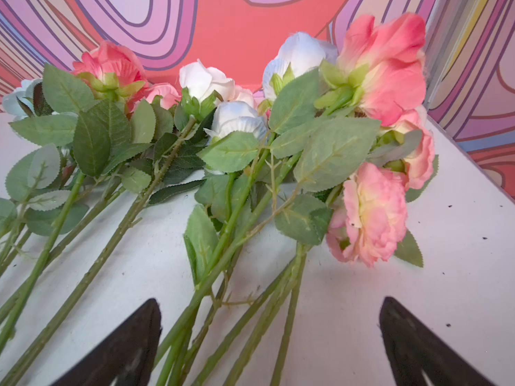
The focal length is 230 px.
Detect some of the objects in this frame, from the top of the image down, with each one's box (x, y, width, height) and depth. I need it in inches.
- pink artificial flower: [337, 13, 89, 113]; 6.7 in
- white artificial rose: [262, 32, 76, 67]; 8.3 in
- pink artificial flower: [72, 40, 76, 59]; 10.7 in
- white artificial rose: [179, 60, 56, 42]; 9.5 in
- white artificial rose: [1, 78, 41, 43]; 10.2 in
- pink artificial flower: [145, 83, 36, 26]; 11.8 in
- pink artificial flower: [229, 85, 28, 24]; 10.6 in
- white artificial rose: [204, 101, 63, 40]; 9.0 in
- pink artificial flower: [391, 109, 44, 80]; 6.9 in
- pink artificial flower: [326, 162, 81, 105]; 5.9 in

